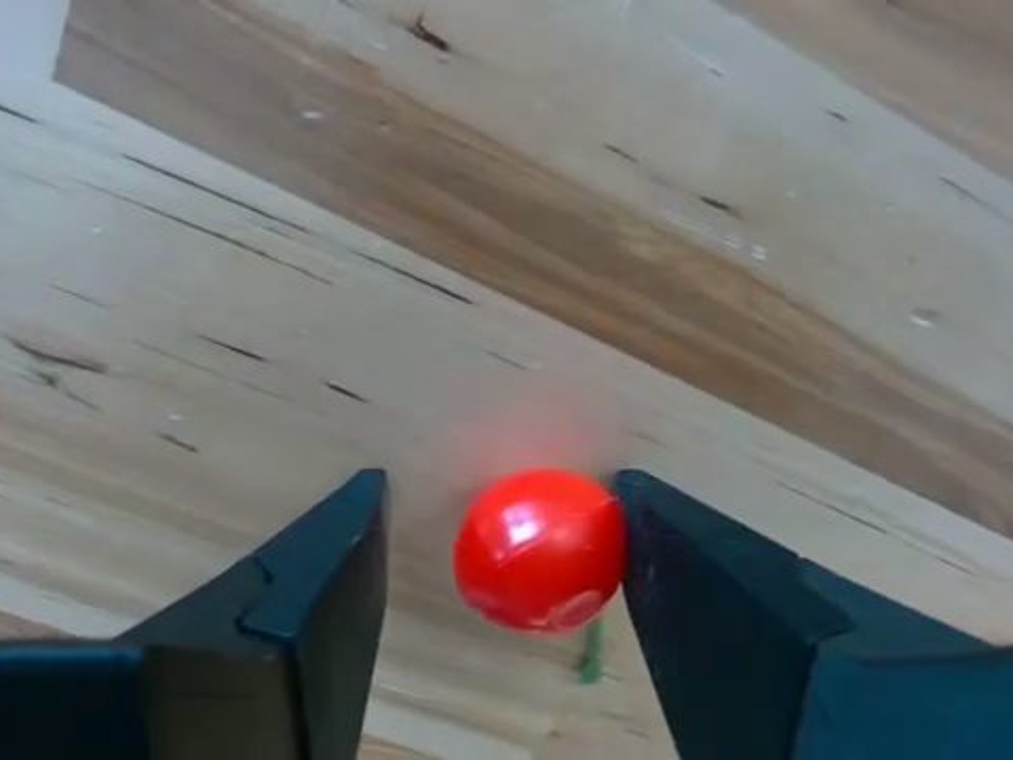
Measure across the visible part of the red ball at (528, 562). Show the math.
Physical size ≈ 2.4 cm
Endpoints: (454, 542), (619, 587)
Size in pixels = sqrt((619 - 454)^2 + (587 - 542)^2) = 171 px
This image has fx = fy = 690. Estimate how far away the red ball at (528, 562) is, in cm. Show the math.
Depth = focal length * physical size / size in pixels = 690 * 2.4 / 171 = 9.7 cm
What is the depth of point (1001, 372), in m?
0.09
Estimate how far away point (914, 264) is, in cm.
8.7
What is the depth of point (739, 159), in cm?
8.2
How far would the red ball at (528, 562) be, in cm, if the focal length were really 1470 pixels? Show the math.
Depth = focal length * physical size / size in pixels = 1470 * 2.4 / 171 = 20.6 cm
